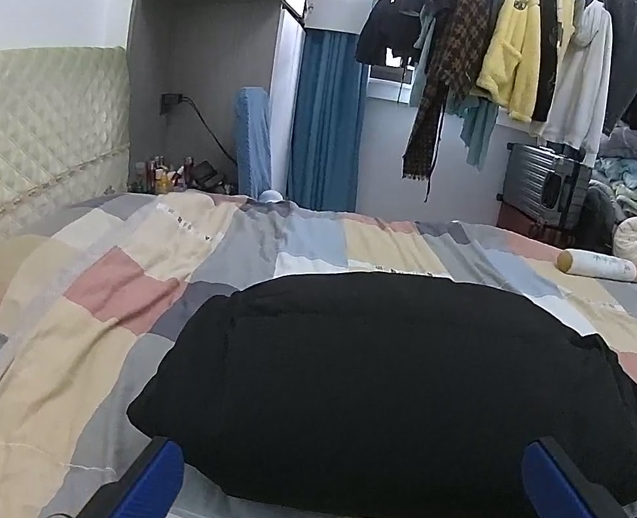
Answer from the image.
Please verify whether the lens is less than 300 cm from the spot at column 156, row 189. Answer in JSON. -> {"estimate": true}
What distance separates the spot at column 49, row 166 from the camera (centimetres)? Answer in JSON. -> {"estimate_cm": 83.0}
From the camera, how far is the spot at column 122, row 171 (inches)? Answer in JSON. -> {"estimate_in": 47.4}
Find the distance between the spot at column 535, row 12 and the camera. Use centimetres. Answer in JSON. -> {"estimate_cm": 117.2}
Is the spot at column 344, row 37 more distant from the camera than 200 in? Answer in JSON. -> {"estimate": false}
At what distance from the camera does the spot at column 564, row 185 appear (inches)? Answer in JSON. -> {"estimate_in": 73.1}
